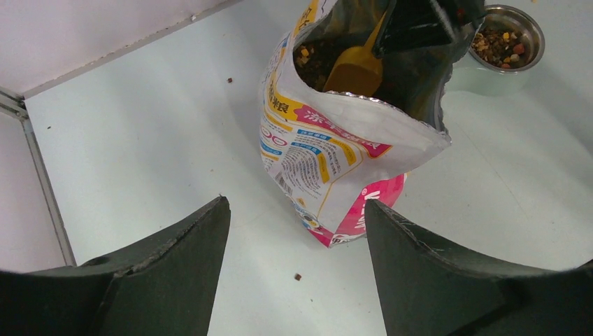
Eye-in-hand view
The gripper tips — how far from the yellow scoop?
244 millimeters
